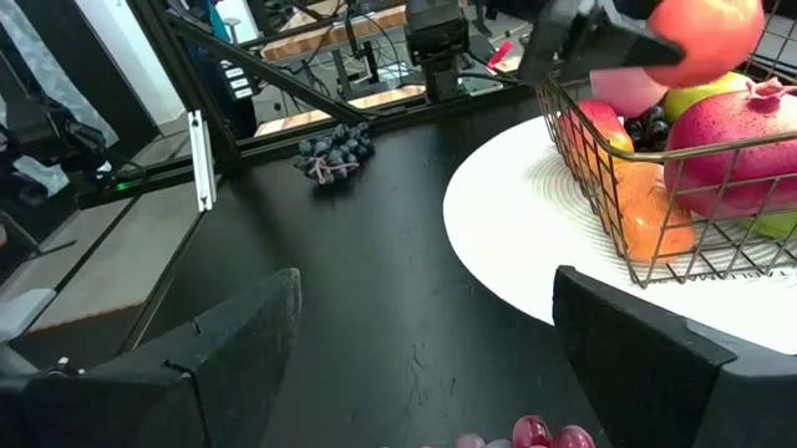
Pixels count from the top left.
With respect to the gripper tips, the lateral displacement of the basket seen at x=731, y=254 is 23.0 cm right.
Right now, the red fruit seen at x=715, y=26 is 29.4 cm from the gripper tips.
The gripper's remaining advance to be level with the basket seen at x=731, y=254 is 16.4 cm.
